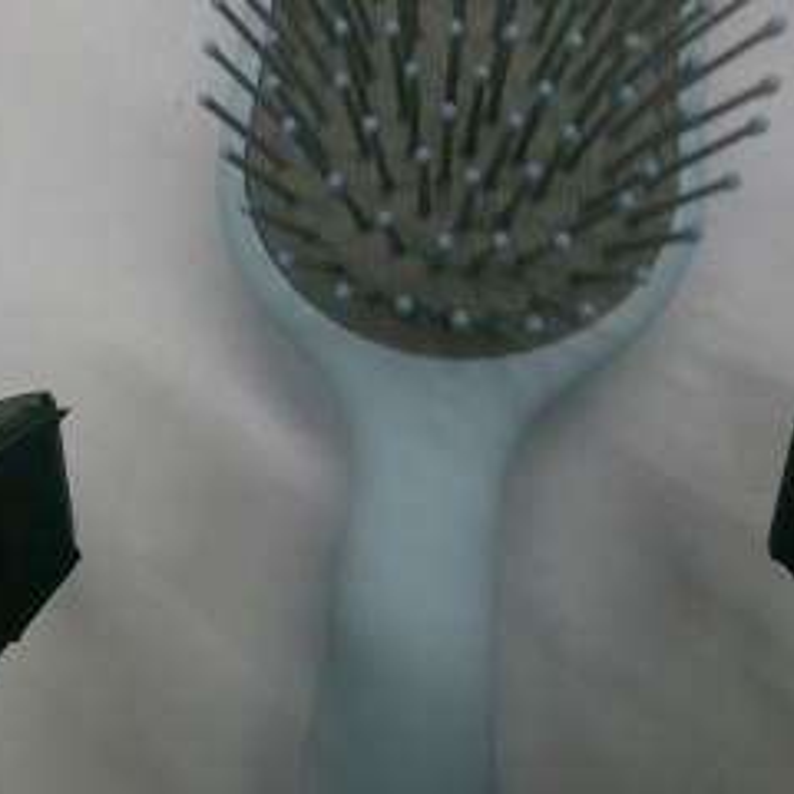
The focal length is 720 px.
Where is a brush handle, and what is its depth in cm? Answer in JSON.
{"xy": [401, 716], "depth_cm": 8.9}
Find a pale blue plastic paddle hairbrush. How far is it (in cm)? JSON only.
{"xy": [471, 140], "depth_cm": 9.4}
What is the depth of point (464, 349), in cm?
9.7
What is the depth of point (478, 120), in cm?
9.4
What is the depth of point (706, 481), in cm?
11.1
